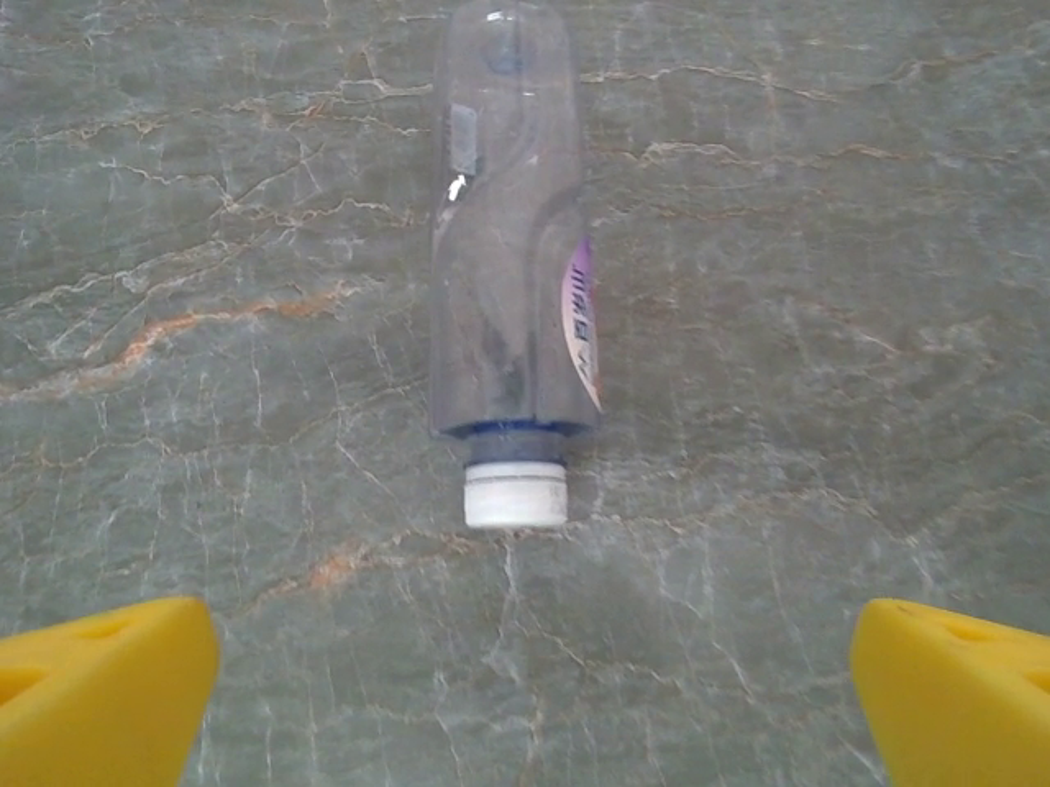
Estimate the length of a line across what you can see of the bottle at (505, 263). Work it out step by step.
Physical size: about 5.1 cm
Opposite edges: (432, 263), (589, 263)
Size in the image = 589 - 432 = 157 px
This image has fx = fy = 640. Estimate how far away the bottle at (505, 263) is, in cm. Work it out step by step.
Distance from the camera = focal length * physical size / size in the image = 640 * 5.1 / 157 = 20.8 cm
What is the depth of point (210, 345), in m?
0.242
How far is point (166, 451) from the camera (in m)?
0.231
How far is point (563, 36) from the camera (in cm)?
23.4
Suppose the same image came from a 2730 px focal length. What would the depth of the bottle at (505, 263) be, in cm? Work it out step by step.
Distance from the camera = focal length * physical size / size in the image = 2730 * 5.1 / 157 = 88.7 cm
